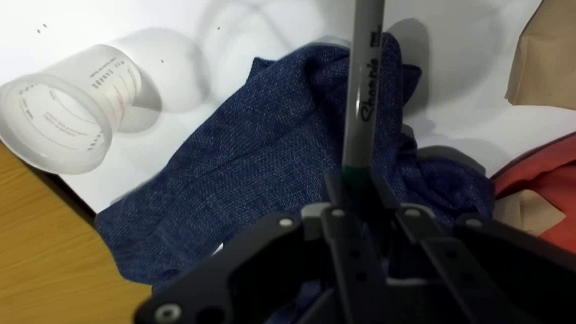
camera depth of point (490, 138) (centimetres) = 42.4
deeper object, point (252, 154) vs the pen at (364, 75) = point (252, 154)
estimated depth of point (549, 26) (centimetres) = 34.0
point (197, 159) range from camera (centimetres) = 39.0
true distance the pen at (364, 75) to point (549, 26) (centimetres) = 29.9
